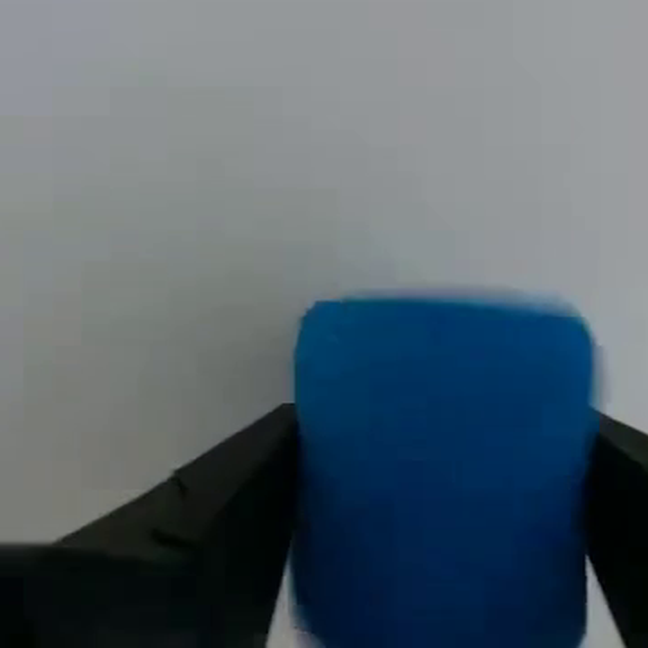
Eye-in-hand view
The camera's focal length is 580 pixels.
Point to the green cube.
I can't answer that: there isn't a green cube in the photo.
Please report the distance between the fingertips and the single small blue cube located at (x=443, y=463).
roughly 1 inch
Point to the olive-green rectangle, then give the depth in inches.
I can't spot any olive-green rectangle.
